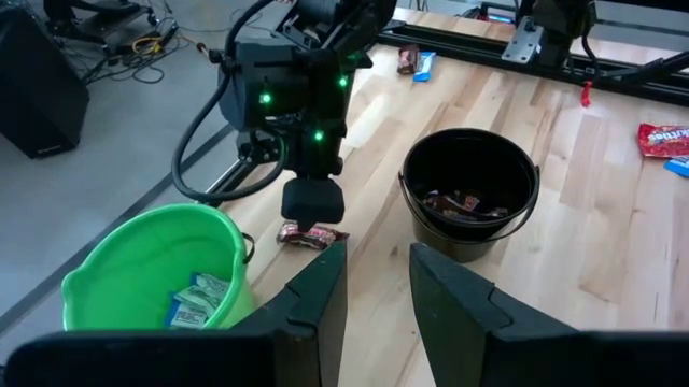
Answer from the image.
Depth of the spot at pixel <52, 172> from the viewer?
About 189.6 centimeters.
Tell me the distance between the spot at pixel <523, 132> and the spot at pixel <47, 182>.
About 228.8 centimeters.
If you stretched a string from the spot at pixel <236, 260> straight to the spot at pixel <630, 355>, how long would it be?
About 31.1 centimeters.
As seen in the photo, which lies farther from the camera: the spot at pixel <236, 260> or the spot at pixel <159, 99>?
The spot at pixel <159, 99>.
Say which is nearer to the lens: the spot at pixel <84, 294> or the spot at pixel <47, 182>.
The spot at pixel <84, 294>.
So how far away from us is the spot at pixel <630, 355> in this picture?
About 3.5 centimeters.
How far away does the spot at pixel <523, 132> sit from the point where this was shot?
About 58.5 centimeters.
